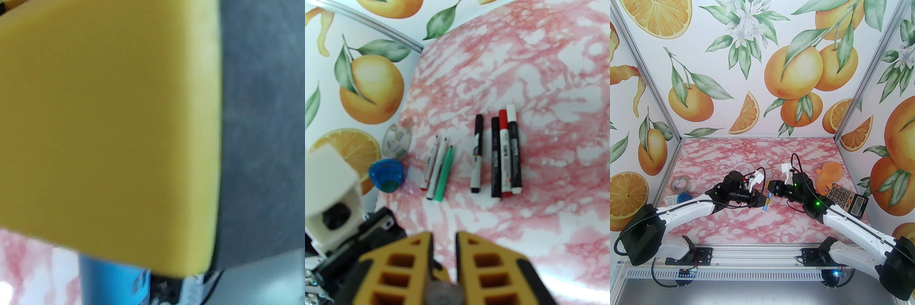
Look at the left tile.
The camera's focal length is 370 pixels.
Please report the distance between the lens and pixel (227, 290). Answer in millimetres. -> about 495 mm
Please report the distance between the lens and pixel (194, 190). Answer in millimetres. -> about 38 mm
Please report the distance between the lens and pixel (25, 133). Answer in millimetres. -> about 38 mm
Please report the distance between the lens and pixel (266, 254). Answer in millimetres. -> about 52 mm
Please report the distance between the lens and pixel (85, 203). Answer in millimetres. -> about 40 mm
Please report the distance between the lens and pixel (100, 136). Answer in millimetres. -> about 36 mm
